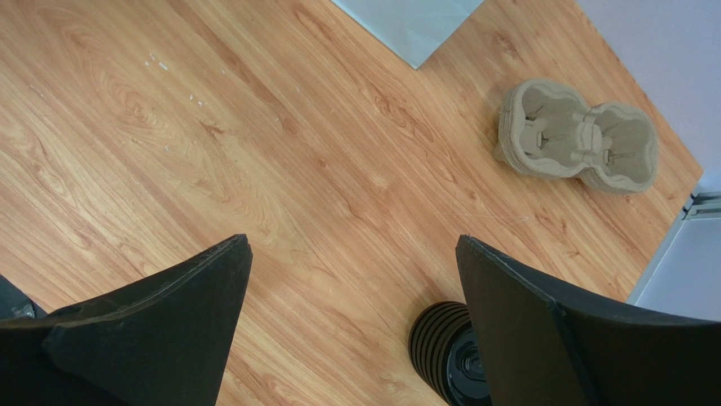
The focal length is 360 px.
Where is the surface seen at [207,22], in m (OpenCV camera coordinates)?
(-0.148, -0.179, 0.359)

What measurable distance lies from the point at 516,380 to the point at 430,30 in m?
0.341

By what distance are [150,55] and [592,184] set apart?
495mm

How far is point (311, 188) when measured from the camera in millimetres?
373

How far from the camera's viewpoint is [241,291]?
0.137m

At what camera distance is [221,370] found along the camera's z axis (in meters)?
0.117

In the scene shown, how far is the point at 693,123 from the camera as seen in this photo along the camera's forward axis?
52.1cm

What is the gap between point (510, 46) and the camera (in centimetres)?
47.1

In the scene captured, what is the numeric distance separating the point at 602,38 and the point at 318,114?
1.466 feet

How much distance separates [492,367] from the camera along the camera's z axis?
113 millimetres

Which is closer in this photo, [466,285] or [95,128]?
[466,285]

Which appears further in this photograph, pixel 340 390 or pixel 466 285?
pixel 340 390

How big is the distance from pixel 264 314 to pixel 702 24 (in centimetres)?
61.0

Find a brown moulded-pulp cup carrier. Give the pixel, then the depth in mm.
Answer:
(579, 140), 407 mm

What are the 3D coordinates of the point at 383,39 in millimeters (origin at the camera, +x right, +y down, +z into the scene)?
(31, -183, 409)

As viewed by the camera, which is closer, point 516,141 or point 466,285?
point 466,285

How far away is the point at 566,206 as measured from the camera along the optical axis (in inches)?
18.55

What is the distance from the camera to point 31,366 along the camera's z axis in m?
0.052
